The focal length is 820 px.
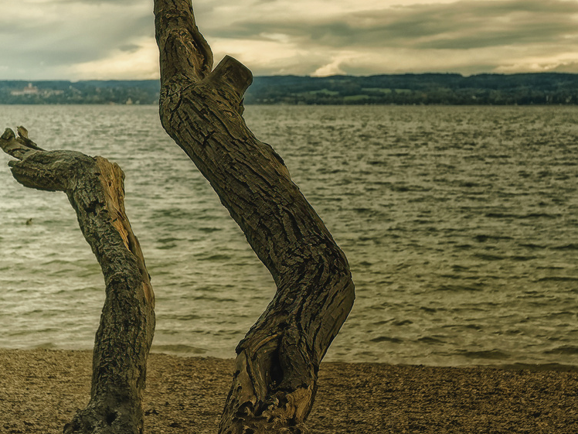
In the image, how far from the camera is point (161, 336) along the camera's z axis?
39.5 feet

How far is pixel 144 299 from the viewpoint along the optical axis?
17.4ft

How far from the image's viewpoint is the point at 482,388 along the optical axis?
356 inches

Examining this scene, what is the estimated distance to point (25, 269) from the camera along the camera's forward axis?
17.6 meters

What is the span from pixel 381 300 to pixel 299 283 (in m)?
11.7

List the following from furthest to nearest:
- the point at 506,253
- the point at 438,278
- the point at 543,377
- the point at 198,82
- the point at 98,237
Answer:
the point at 506,253 → the point at 438,278 → the point at 543,377 → the point at 98,237 → the point at 198,82

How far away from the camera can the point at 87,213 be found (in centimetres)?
579

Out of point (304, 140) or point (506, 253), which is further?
point (304, 140)

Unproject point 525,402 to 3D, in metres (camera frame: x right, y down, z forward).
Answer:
(2.35, 1.84, 8.53)

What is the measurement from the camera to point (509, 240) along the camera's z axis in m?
22.6

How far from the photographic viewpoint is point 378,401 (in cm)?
849

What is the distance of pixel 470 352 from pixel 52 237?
596 inches

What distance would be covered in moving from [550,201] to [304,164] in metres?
20.8

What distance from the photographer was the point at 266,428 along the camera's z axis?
2920mm

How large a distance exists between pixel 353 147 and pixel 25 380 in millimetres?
59068

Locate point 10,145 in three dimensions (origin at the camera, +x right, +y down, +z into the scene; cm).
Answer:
(-245, -62, 703)

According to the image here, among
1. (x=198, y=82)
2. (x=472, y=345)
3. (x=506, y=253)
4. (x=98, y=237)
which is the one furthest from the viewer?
(x=506, y=253)

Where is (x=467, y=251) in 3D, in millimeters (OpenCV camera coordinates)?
(4331, 813, 20613)

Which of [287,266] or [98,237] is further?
[98,237]

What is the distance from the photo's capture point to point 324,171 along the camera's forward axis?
45.1 metres

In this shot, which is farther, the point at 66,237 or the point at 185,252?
the point at 66,237

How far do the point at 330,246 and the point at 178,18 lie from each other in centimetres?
178

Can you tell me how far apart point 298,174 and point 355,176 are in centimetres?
369
